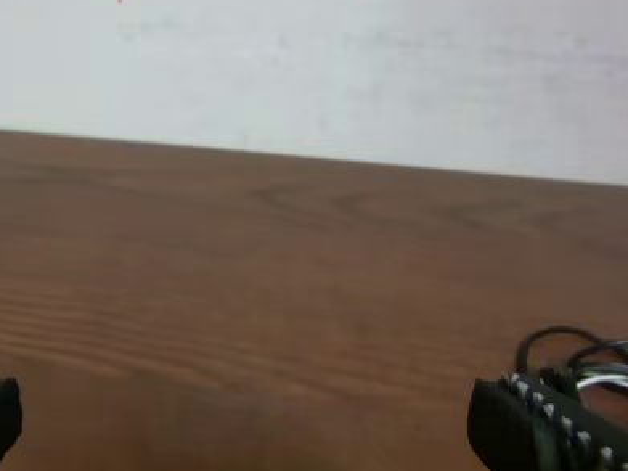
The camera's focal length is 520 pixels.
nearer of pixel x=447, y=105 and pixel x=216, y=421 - pixel x=216, y=421
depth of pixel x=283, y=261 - 453mm
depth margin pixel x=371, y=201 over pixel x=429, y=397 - 207mm
